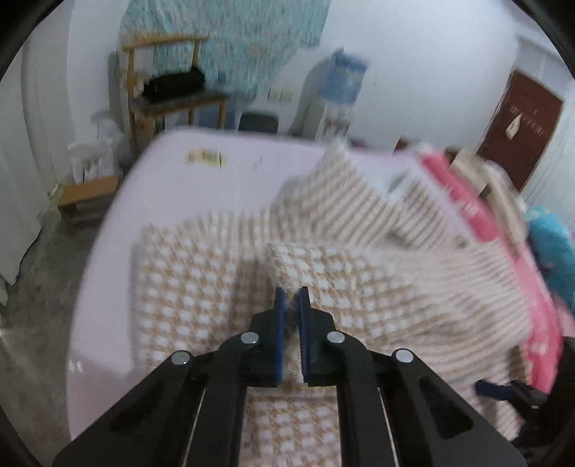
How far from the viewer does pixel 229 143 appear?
34.7 cm

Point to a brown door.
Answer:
[521, 126]

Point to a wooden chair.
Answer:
(169, 41)

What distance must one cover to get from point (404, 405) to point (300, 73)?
171.1 centimetres

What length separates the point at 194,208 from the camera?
232mm

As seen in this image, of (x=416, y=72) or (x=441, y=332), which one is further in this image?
(x=416, y=72)

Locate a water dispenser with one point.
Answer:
(341, 83)

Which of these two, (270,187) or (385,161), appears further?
(385,161)

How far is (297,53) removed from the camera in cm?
110.1

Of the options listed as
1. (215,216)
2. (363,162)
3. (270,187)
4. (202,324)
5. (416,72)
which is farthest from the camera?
(416,72)

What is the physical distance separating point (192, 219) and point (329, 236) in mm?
143

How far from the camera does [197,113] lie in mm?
1171

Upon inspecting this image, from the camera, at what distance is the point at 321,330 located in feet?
0.28

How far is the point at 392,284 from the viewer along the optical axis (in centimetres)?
16.8

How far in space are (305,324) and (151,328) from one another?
10.5cm

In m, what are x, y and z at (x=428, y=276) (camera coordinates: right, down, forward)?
(0.149, 0.036, 0.197)

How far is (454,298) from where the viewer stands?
0.17 m

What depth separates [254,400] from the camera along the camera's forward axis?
0.12 meters

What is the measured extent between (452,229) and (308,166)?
0.26 meters

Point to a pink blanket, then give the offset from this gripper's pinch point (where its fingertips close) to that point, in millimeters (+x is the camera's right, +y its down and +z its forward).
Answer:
(467, 212), offset (397, -100, 235)

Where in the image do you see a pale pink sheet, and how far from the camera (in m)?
(173, 187), 0.245 m

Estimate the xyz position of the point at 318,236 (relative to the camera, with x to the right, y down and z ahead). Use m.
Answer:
(0.031, -0.005, 0.221)

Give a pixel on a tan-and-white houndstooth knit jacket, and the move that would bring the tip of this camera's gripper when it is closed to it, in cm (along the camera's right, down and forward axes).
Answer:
(201, 287), offset (-6.2, -0.2, 1.9)
